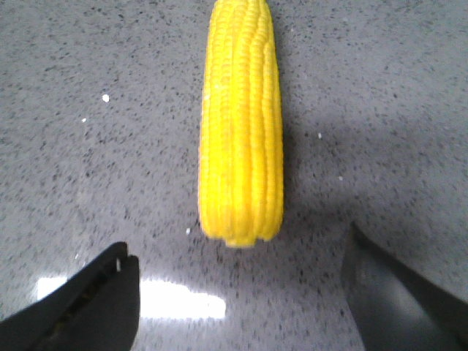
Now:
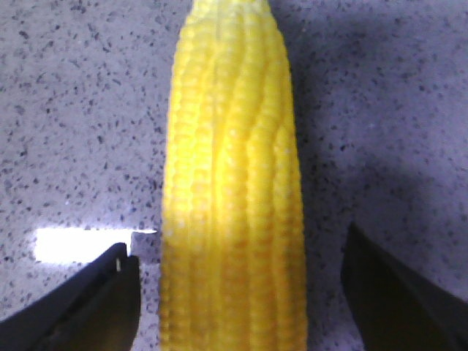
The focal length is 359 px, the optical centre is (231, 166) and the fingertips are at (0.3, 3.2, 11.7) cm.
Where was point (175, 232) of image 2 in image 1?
[211, 93]
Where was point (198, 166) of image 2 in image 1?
[225, 57]
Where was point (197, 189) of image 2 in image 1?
[224, 67]
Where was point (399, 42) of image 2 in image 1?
[334, 20]
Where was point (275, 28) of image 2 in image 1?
[264, 0]
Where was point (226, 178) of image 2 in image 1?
[239, 61]
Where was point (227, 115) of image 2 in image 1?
[240, 32]
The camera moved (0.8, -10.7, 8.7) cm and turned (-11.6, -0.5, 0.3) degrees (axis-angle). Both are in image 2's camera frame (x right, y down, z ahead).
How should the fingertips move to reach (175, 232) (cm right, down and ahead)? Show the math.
In image 1: (211, 93)
Lens distortion: small
With the camera's turn undone = (211, 93) rotated by (11.6, 0.5, -0.3) degrees = (212, 13)
Disparity in y = 13 − 232 = -219 px
Pixels from centre = 13 − 166 = -153 px
Depth = (focal length × move down − pixels from centre × move ahead) ÷ disparity = (359 × (-10.7) − (-153) × 8.7) ÷ (-219) = (-3841.3 − (-1331.1)) ÷ (-219) = -2510.2 ÷ (-219) = 11.5 cm
Right of the camera = (x − centre x) × depth ÷ focal length = (175 − 231) × 11.5 ÷ 359 = -1.8 cm
Down from the camera = (y − centre y) × depth ÷ focal length = (232 − 166) × 11.5 ÷ 359 = 2.1 cm
Offset = (right, down, depth) − fingertips = (-1.8, 2.1, 11.5) − (0.3, 3.2, 11.7) = (-2.1, -1.1, -0.2) cm
Would the fingertips close on that exact spot? maybe
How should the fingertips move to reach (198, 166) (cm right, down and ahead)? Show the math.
In image 1: (225, 57)
Lens distortion: small
With the camera's turn undone = (225, 57) rotated by (11.6, 0.5, -0.3) degrees = (227, -29)
Disparity in y = -29 − 166 = -195 px
Pixels from centre = -29 − 166 = -195 px
Depth = (focal length × move down − pixels from centre × move ahead) ÷ disparity = (359 × (-10.7) − (-195) × 8.7) ÷ (-195) = (-3841.3 − (-1696.5)) ÷ (-195) = -2144.8 ÷ (-195) = 11.0 cm
Right of the camera = (x − centre x) × depth ÷ focal length = (198 − 231) × 11.0 ÷ 359 = -1.0 cm
Down from the camera = (y − centre y) × depth ÷ focal length = (166 − 166) × 11.0 ÷ 359 = 0.0 cm
Offset = (right, down, depth) − fingertips = (-1.0, 0.0, 11.0) − (0.3, 3.2, 11.7) = (-1.3, -3.2, -0.7) cm
Would the fingertips close on that exact spot? no
